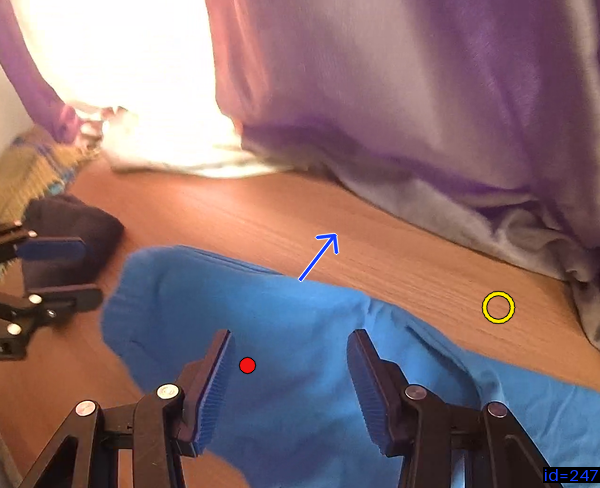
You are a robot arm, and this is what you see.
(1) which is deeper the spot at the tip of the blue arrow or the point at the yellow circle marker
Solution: the spot at the tip of the blue arrow
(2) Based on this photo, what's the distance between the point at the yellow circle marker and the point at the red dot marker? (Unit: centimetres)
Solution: 26 centimetres
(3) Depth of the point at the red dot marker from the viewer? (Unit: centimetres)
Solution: 23 centimetres
